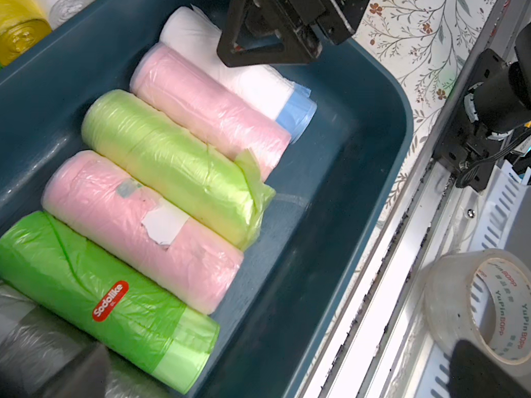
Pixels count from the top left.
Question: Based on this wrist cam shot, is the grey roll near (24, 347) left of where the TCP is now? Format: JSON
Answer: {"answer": true}

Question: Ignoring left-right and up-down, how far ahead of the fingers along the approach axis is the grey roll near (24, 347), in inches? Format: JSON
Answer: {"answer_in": 2.7}

